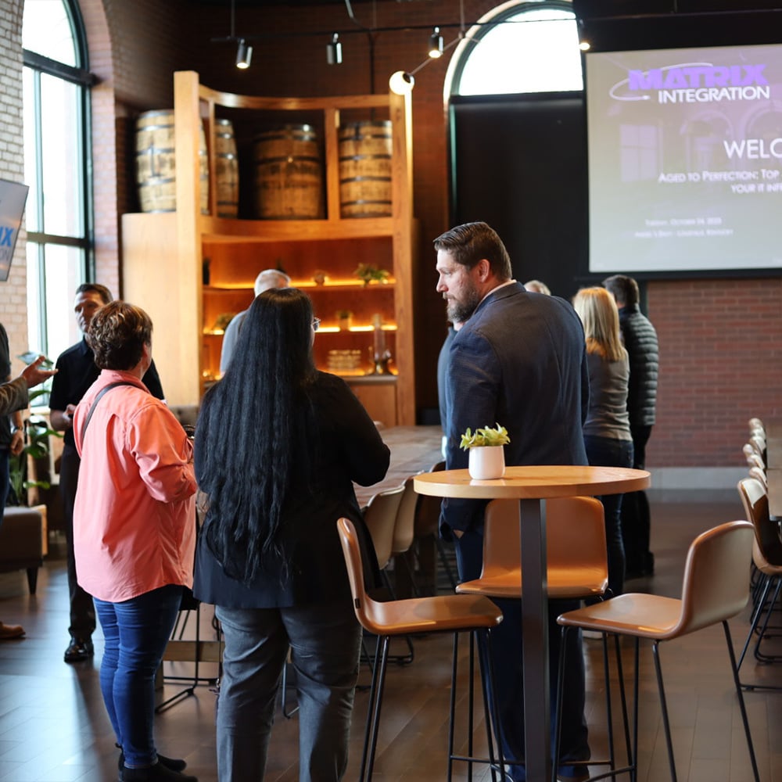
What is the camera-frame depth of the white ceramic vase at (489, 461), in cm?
285.4
